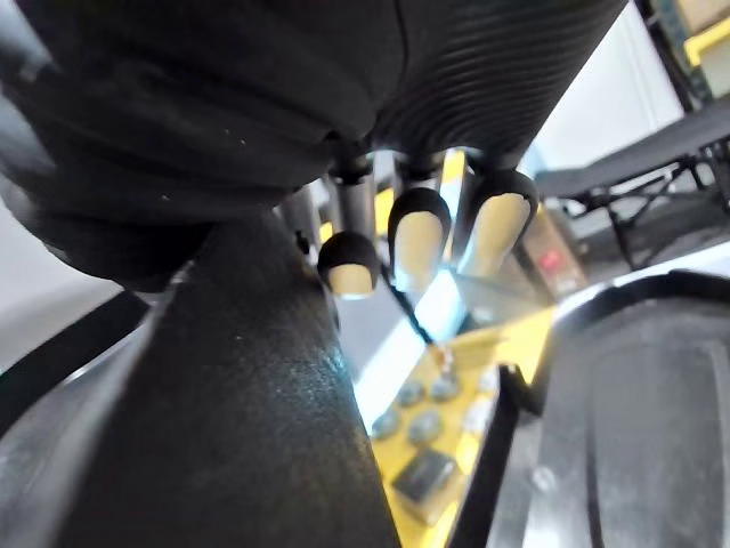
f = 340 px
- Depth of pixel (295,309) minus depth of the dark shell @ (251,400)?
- It's 31 millimetres farther away.
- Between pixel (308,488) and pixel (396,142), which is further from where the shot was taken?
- Pixel (396,142), by depth.
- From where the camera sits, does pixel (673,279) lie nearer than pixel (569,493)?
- No
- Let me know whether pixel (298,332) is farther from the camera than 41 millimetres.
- Yes
